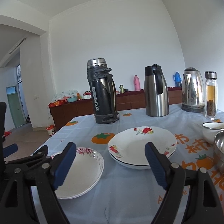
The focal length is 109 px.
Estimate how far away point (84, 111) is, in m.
2.380
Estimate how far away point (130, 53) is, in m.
2.246
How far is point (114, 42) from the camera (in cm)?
221.5
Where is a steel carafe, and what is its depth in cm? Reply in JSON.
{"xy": [155, 93], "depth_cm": 48.6}
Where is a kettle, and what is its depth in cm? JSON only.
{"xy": [192, 91], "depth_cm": 45.5}
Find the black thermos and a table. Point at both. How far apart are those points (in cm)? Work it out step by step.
Black thermos: at (102, 93), depth ~ 50.8 cm
Table: at (124, 188), depth ~ 17.0 cm
Offset in the image plane ~ 25.1 cm
Depth offset = 50.8 - 17.0 = 33.8 cm
Straight-line distance = sqrt(offset in the image plane**2 + depth offset**2) = sqrt(25.1**2 + 33.8**2) = 42.1 cm
